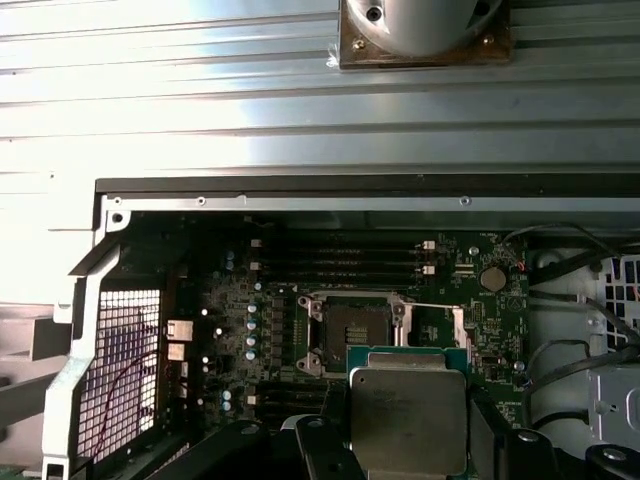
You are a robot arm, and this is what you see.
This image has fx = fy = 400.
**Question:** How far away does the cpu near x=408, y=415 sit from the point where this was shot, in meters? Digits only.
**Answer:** 0.143

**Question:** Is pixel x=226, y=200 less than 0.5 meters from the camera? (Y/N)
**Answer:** Y.

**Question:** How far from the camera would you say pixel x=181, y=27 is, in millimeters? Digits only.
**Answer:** 407

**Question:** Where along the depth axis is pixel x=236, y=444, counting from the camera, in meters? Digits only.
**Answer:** 0.101

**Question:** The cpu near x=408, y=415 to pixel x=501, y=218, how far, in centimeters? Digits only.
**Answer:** 18.7

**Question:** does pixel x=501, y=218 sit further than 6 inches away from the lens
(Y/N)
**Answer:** Y.

